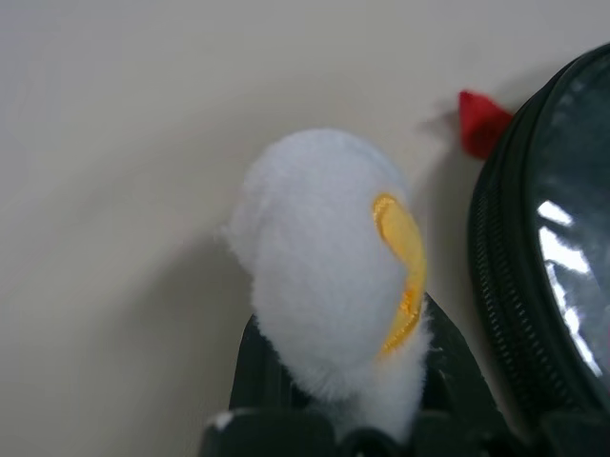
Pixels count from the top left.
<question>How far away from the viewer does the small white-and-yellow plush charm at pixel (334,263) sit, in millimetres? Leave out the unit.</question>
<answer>58</answer>
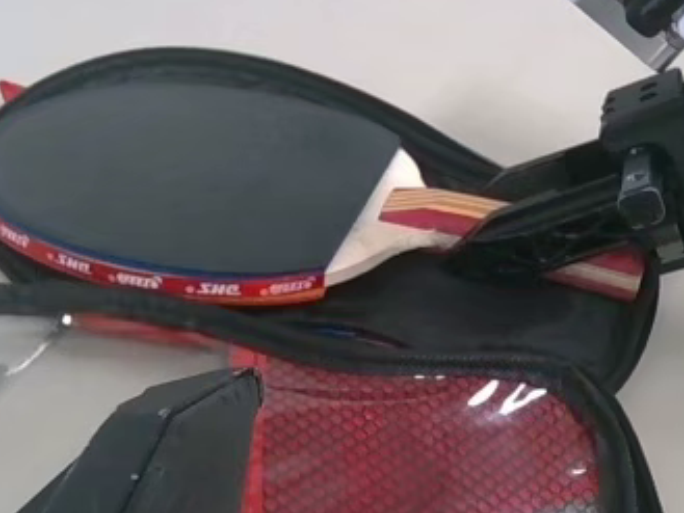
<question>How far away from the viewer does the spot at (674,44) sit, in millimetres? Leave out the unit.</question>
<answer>233</answer>
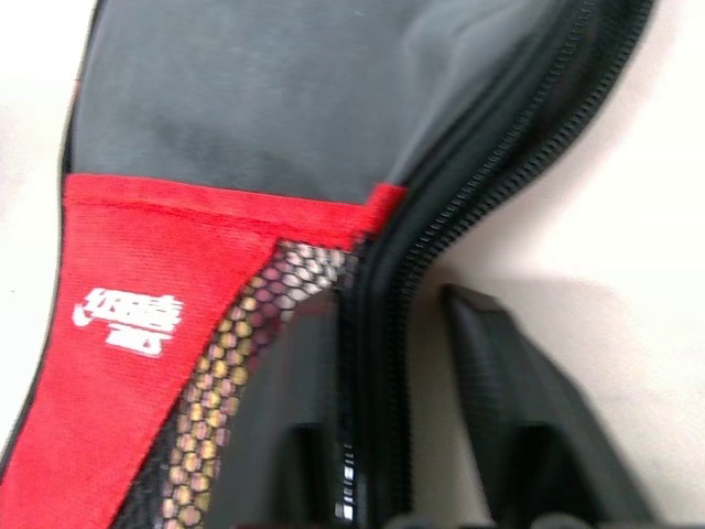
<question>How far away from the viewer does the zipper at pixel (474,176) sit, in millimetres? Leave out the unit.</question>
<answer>83</answer>
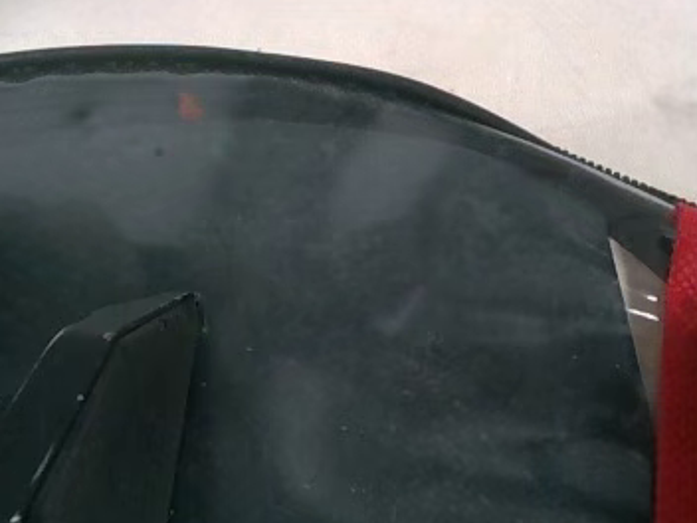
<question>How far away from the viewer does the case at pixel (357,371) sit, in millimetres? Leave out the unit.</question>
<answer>104</answer>
